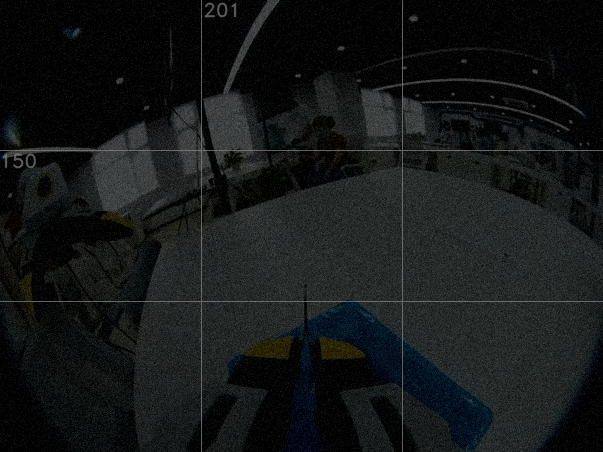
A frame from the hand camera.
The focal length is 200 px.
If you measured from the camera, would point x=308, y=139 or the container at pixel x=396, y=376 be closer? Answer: container at pixel x=396, y=376
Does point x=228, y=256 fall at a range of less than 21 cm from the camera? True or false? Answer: false
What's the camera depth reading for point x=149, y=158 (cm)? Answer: 285.6
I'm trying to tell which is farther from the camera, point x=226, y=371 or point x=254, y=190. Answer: point x=254, y=190
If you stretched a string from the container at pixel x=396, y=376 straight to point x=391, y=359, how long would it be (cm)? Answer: 1.8
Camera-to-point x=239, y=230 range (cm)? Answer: 49.4
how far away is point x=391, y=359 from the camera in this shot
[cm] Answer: 12.7
